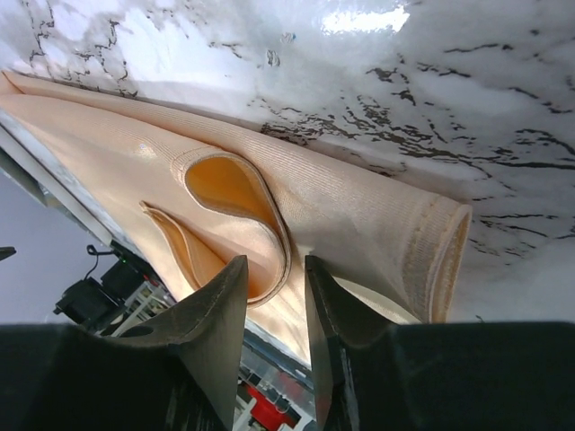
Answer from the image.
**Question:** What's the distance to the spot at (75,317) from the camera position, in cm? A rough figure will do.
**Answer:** 57 cm

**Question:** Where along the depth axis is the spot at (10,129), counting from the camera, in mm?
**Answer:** 423 mm

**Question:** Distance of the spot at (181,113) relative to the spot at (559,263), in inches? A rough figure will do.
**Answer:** 5 in

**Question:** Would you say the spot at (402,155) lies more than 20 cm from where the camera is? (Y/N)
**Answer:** N

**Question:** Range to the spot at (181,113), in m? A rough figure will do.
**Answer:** 0.12 m

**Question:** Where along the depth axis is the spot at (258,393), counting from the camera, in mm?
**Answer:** 1143 mm

